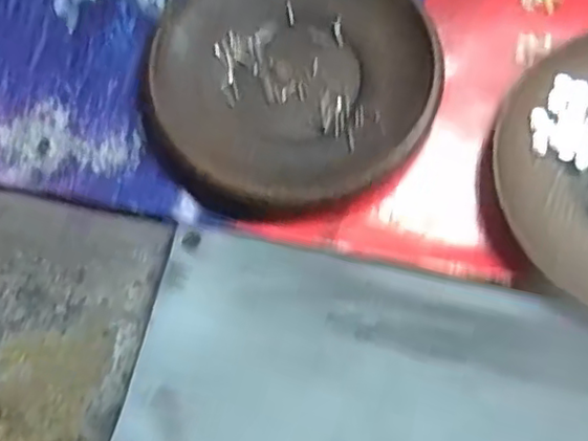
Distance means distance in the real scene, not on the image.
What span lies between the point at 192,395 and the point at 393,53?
5.99 inches

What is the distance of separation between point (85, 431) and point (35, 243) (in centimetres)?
7.5

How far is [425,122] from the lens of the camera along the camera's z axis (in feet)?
0.846

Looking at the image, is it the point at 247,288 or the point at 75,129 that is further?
the point at 75,129

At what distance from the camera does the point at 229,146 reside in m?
0.266

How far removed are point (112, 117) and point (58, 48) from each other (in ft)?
0.143

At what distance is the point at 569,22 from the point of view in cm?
28.4

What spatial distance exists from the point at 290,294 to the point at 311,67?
3.75 inches

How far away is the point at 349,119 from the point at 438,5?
0.220ft

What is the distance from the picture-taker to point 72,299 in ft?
0.849

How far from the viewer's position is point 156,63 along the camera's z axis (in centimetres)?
26.9

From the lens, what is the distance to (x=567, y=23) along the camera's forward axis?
28.3cm

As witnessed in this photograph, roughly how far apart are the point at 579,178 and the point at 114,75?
0.189m

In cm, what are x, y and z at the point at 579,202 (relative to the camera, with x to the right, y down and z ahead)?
(10.6, -0.7, 25.4)

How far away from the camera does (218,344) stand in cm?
24.2

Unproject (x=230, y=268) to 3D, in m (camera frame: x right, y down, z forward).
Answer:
(-0.024, 0.018, 0.252)

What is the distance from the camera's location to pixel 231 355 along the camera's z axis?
0.240m

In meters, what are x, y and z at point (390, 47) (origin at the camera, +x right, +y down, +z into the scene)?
(0.039, -0.070, 0.274)

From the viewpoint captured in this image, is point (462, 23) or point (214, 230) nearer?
point (214, 230)

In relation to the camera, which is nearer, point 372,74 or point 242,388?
point 242,388

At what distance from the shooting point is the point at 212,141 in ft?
0.873
